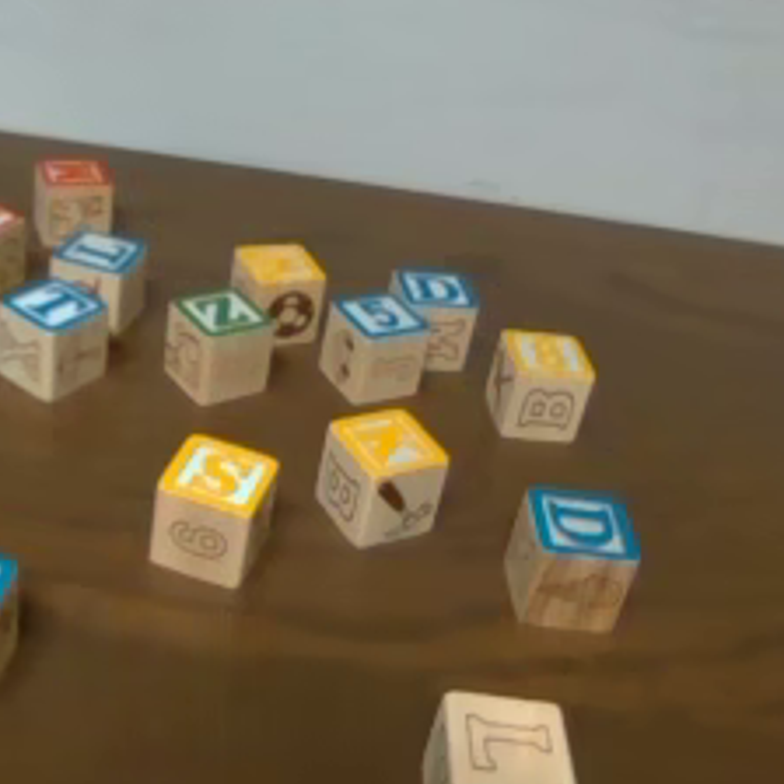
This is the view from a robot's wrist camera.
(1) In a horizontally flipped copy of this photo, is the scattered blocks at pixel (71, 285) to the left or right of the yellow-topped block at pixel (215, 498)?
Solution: right
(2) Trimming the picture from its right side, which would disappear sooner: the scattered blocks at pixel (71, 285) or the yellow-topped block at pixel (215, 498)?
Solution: the yellow-topped block
